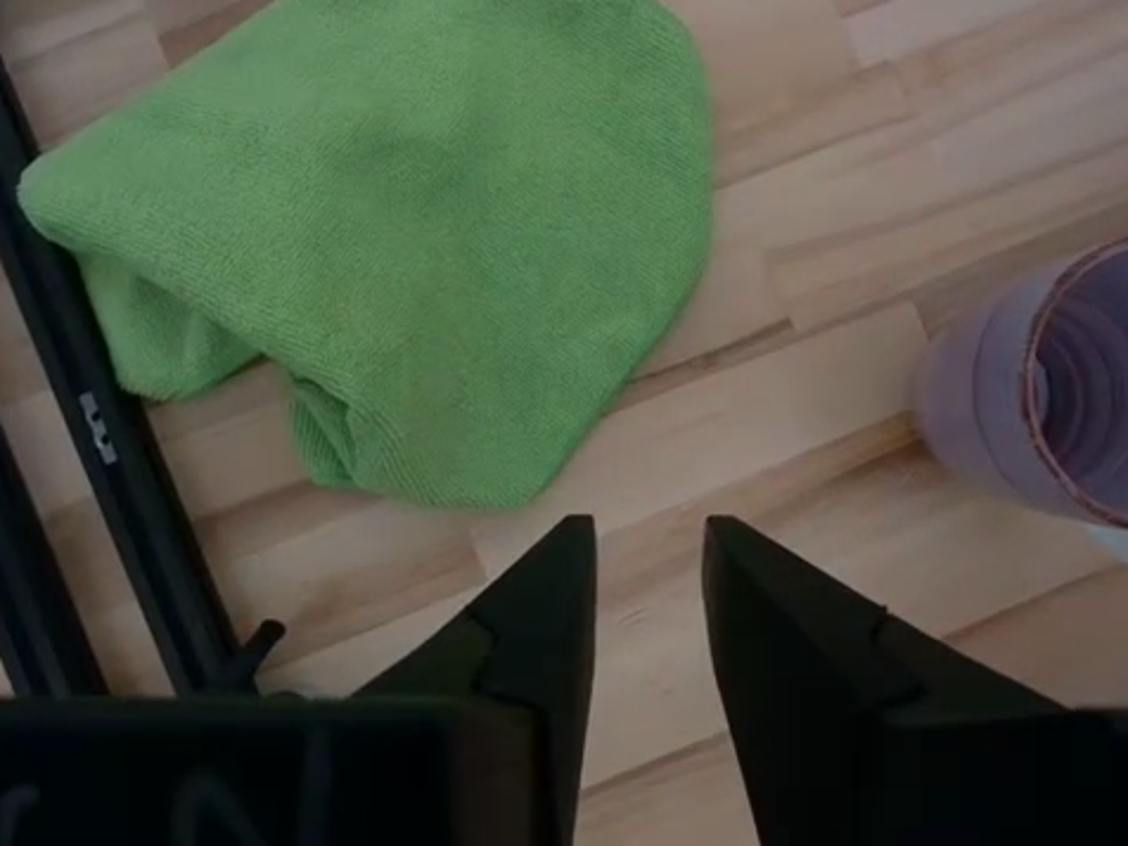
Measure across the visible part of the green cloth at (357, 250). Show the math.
True size ≈ 23.5 cm
Edges: (69, 250), (707, 250)
Size in the image = 707 - 69 = 638 px
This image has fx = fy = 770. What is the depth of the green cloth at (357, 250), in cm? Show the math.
Depth = focal length × true size / size in the image = 770 × 23.5 / 638 = 28.4 cm
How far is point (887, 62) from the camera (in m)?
0.321
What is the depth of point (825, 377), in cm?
31.8
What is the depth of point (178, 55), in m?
0.308
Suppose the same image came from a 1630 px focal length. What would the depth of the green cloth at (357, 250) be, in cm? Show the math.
Depth = focal length × true size / size in the image = 1630 × 23.5 / 638 = 60.0 cm
